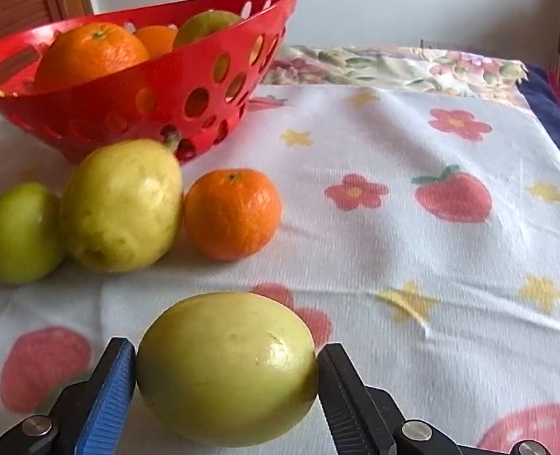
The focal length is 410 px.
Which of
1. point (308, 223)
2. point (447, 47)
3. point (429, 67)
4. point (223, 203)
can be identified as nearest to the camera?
point (223, 203)

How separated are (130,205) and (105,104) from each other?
0.200 ft

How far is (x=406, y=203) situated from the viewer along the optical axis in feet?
0.737

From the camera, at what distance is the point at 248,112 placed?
1.049 feet

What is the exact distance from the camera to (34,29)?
28.5 cm

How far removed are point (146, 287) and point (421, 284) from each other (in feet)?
0.420

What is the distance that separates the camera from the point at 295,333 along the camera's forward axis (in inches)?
4.47

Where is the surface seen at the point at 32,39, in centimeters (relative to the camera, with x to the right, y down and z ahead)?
(-20.9, -16.9, 28.5)

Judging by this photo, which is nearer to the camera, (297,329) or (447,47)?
(297,329)

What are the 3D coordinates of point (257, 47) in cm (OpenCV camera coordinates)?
(-1.0, -10.0, 21.4)

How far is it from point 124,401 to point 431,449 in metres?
0.078

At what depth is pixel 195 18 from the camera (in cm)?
22.8

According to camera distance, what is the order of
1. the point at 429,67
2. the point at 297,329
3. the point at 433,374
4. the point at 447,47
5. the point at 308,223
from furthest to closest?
1. the point at 447,47
2. the point at 429,67
3. the point at 308,223
4. the point at 433,374
5. the point at 297,329

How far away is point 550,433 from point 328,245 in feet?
0.447

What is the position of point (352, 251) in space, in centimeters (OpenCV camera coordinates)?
(3.5, 1.1, 19.8)

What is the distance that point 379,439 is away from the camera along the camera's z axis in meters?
0.074

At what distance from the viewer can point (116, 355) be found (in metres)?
0.100

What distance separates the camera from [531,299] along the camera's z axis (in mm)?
167

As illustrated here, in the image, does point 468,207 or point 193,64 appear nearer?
point 193,64

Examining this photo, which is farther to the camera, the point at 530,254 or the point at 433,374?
the point at 530,254

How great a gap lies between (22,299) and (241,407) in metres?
0.148

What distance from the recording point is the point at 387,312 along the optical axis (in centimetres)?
17.0

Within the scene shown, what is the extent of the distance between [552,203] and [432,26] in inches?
75.36
